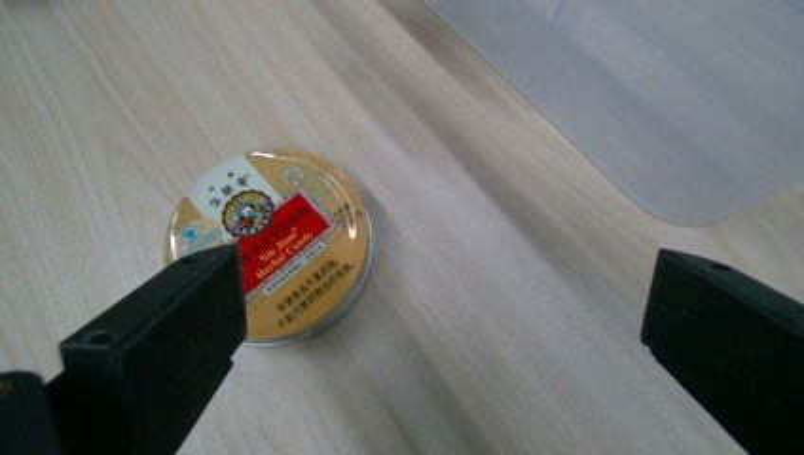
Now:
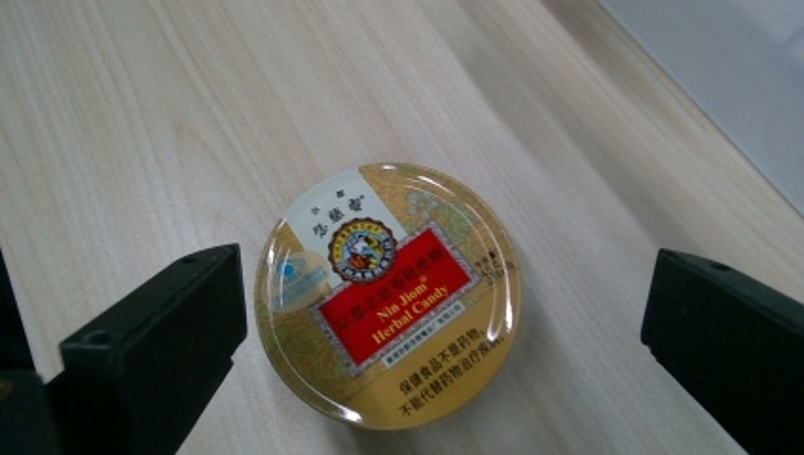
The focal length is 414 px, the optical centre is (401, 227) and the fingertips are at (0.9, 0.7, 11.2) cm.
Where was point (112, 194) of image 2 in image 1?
[50, 200]
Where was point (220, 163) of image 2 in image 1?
[143, 168]
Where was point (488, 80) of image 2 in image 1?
[359, 86]
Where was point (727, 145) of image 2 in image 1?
[542, 118]
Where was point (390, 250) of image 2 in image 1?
[269, 212]
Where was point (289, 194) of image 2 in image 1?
[194, 181]
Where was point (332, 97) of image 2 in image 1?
[234, 109]
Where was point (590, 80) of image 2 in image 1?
[438, 79]
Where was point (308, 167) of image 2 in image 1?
[213, 162]
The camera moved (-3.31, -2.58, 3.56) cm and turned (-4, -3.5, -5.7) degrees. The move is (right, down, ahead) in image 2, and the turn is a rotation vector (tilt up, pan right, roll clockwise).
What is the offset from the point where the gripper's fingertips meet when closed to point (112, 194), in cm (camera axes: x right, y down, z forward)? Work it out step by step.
In image 1: (50, 200)
Lens distortion: small
Without the rotation = (50, 200) rotated by (4, 3.5, 5.7) degrees = (94, 141)
Shift in y = 141 − 194 = -53 px
Pixels from centre = 141 − 227 = -86 px
Depth = (focal length × move down − pixels from centre × move ahead) ÷ shift = (414 × (-2.58) − (-86) × 3.56) ÷ (-53) = (-1068.12 − (-306.16)) ÷ (-53) = -761.96 ÷ (-53) = 14.4 cm
Right of the camera = (x − centre x) × depth ÷ focal length = (112 − 401) × 14.4 ÷ 414 = -10.1 cm
Down from the camera = (y − centre y) × depth ÷ focal length = (194 − 227) × 14.4 ÷ 414 = -1.1 cm
From the fingertips = (right, down, depth) − fingertips = (-10.1, -1.1, 14.4) − (0.9, 0.7, 11.2) = (-11.0, -1.8, 3.2) cm
Between the fingers? no
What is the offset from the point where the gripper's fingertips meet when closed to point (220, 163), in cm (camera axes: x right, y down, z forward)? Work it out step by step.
In image 1: (143, 168)
Lens distortion: small
Without the rotation = (143, 168) rotated by (4, 3.5, 5.7) degrees = (182, 117)
Shift in y = 117 − 163 = -46 px
Pixels from centre = 117 − 227 = -110 px
Depth = (focal length × move down − pixels from centre × move ahead) ÷ shift = (414 × (-2.58) − (-110) × 3.56) ÷ (-46) = (-1068.12 − (-391.6)) ÷ (-46) = -676.52 ÷ (-46) = 14.7 cm
Right of the camera = (x − centre x) × depth ÷ focal length = (220 − 401) × 14.7 ÷ 414 = -6.4 cm
Down from the camera = (y − centre y) × depth ÷ focal length = (163 − 227) × 14.7 ÷ 414 = -2.3 cm
From the fingertips = (right, down, depth) − fingertips = (-6.4, -2.3, 14.7) − (0.9, 0.7, 11.2) = (-7.3, -3.0, 3.5) cm
Between the fingers? no
